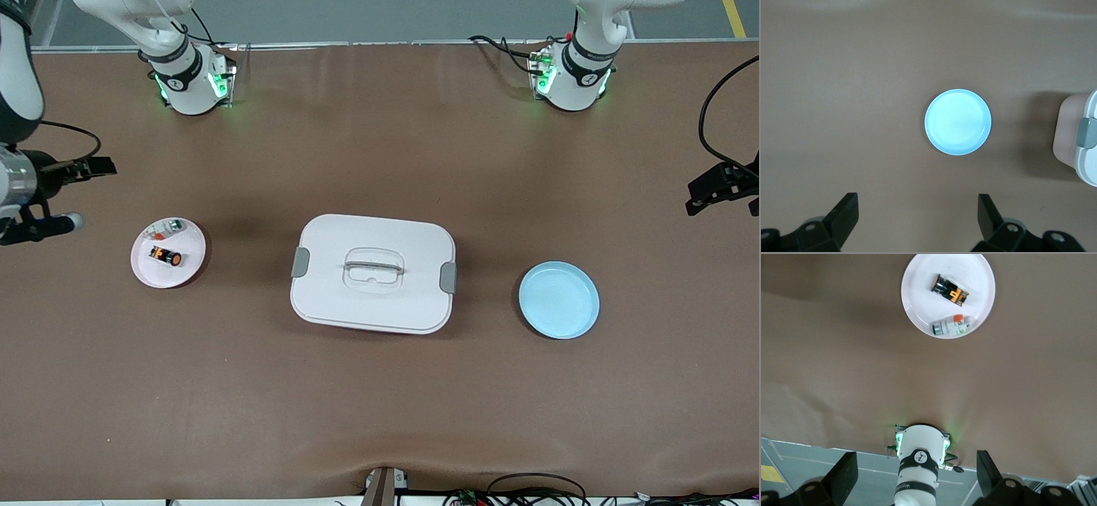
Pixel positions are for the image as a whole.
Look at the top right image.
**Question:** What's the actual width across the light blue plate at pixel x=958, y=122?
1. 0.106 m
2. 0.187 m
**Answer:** 2

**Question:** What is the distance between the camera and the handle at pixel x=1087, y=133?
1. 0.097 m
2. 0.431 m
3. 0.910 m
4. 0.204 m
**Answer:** 2

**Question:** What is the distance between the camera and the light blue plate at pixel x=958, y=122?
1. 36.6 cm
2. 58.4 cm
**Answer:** 2

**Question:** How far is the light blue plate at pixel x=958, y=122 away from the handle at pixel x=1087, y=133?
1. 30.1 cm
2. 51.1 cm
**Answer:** 1

